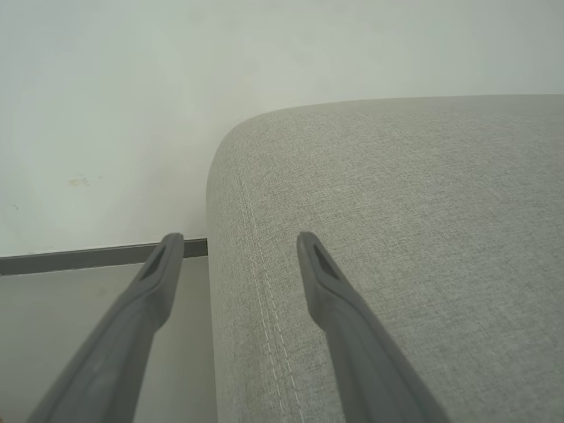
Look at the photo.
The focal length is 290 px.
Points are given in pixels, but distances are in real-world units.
The direct distance between the spot at pixel (x=503, y=32) and the spot at pixel (x=202, y=79) works out to 45.6 cm.
The range from the camera to the spot at pixel (x=209, y=75) is 41.9 cm.
The spot at pixel (x=202, y=79) appears at a camera distance of 42.0 cm.
Between the spot at pixel (x=414, y=340) and the spot at pixel (x=61, y=94), the one closer to the camera is the spot at pixel (x=414, y=340).
Measured from the camera, the spot at pixel (x=0, y=311) is 47.2 cm away.
